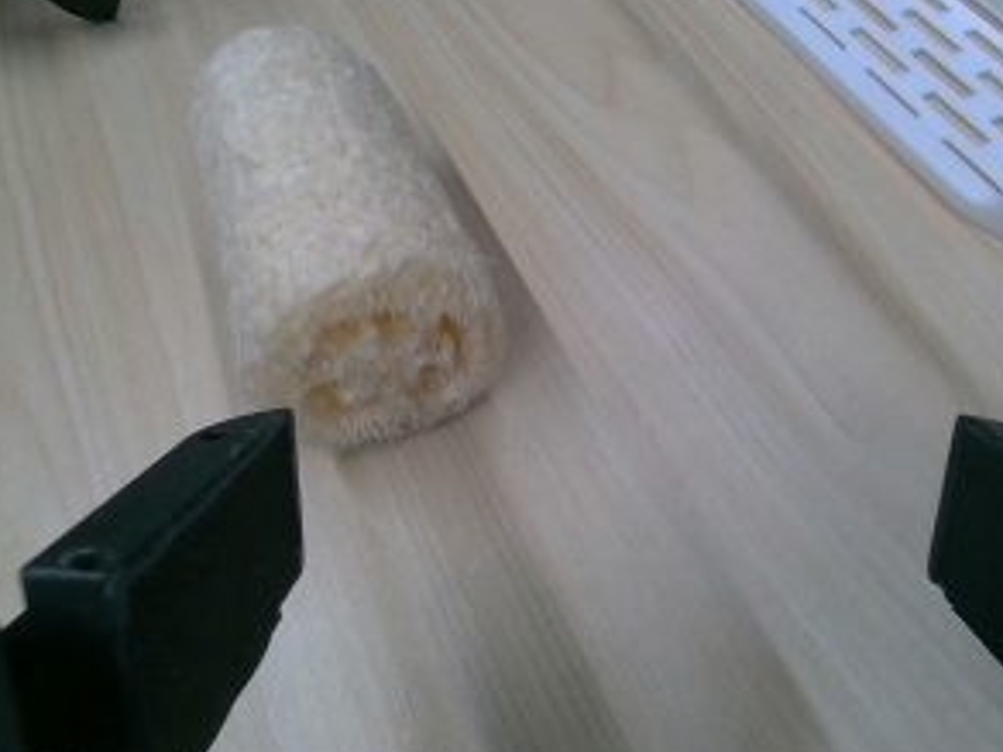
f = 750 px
what depth is the pale beige loofah roll at
I need it in inches. 4.7 in from the camera.
How wide is the pale beige loofah roll, so I know how far to open the claw? I need it in inches. About 1.7 in.
From end to end, how long is the pale beige loofah roll? I need it in inches. My estimate is 3.5 in.
